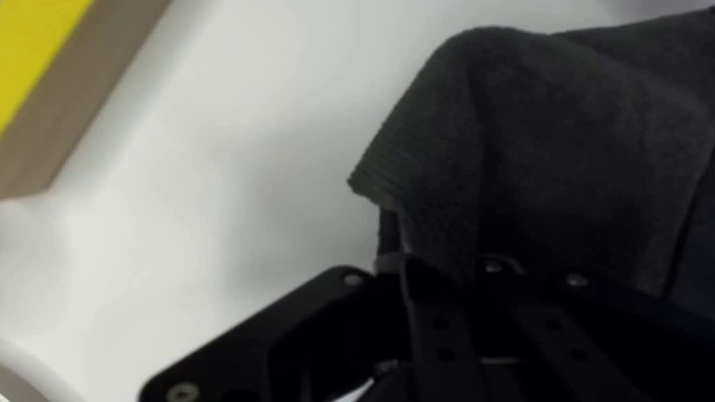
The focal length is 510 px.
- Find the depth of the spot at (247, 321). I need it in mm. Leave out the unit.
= 105
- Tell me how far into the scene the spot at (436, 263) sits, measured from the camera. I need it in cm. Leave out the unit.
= 12.9
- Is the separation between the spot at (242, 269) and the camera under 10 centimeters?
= no
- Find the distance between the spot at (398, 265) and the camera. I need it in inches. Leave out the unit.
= 5.2
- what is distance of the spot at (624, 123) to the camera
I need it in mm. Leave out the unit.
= 147
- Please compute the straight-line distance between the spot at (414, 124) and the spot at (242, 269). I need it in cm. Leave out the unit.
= 10.4
